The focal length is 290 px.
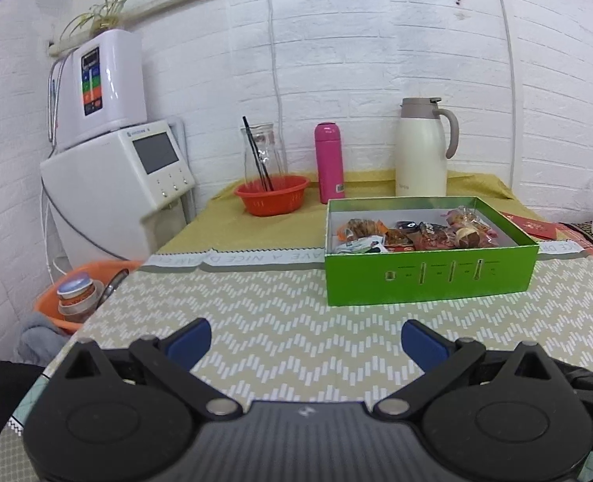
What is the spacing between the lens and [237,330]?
0.32 meters

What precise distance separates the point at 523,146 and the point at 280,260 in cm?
77.5

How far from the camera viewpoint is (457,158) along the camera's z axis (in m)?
0.70

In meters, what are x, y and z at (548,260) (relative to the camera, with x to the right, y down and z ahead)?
(0.421, 0.028, 0.355)

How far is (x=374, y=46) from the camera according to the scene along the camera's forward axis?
24.26 inches

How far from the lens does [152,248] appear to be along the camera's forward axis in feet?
2.31

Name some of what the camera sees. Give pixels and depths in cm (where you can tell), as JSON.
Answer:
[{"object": "pink bottle", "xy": [329, 162], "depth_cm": 68.2}, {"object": "white appliance", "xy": [116, 173], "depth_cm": 60.2}, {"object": "cream jug", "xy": [422, 145], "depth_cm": 60.0}, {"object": "red basket", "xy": [272, 195], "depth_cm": 63.3}, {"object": "green box", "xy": [429, 277], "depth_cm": 30.8}, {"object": "glass carafe", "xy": [262, 154]}]

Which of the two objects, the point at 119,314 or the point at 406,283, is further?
the point at 119,314

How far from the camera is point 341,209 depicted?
1.652ft

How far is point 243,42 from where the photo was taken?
65.6 cm

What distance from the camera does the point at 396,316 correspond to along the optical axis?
310 mm

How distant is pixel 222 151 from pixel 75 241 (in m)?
0.54

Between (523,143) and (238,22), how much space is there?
881 millimetres

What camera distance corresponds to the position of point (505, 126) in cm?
62.8

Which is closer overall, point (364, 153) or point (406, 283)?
point (406, 283)

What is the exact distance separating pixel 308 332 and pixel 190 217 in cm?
70.4

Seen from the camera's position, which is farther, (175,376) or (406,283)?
(406,283)

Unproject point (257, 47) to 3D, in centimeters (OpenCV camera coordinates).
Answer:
(-11.2, -52.1, 66.0)
